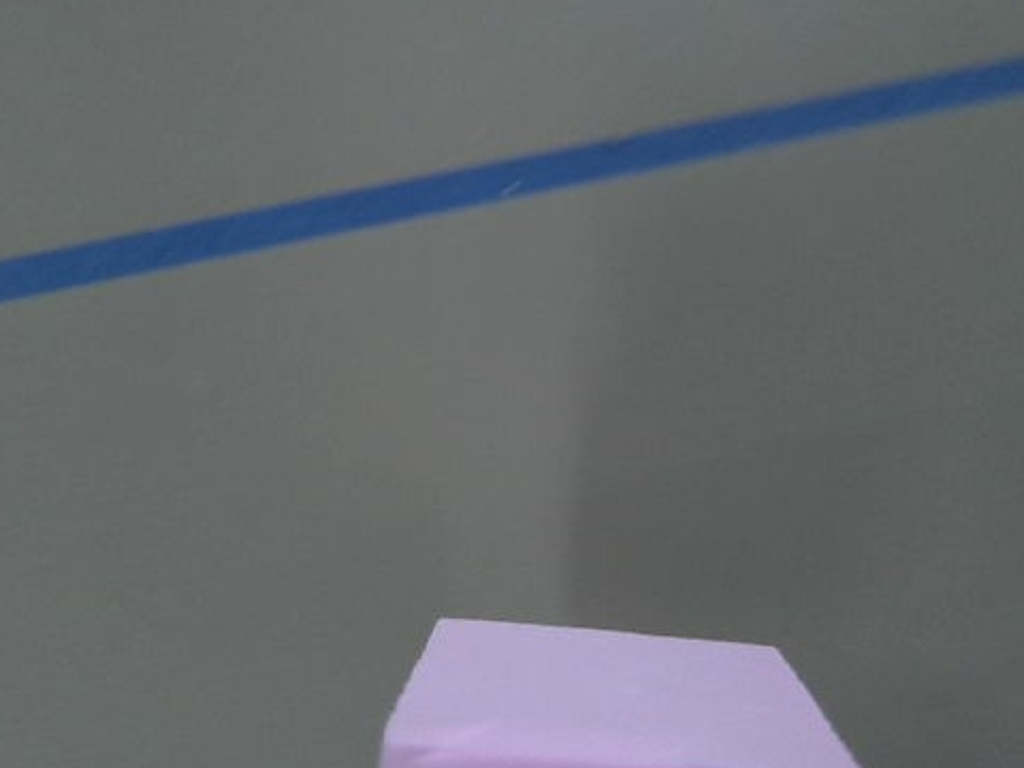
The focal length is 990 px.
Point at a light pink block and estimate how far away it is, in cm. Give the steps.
Location: (555, 754)
Endpoints: (382, 750), (845, 750)
Span in the image = 845 - 382 = 463 px
Actual span: about 6.6 cm
Distance from the camera = focal length * actual span / span in the image = 990 * 6.6 / 463 = 14.1 cm
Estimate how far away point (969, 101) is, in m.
0.261
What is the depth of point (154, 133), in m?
0.237
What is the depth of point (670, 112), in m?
0.251
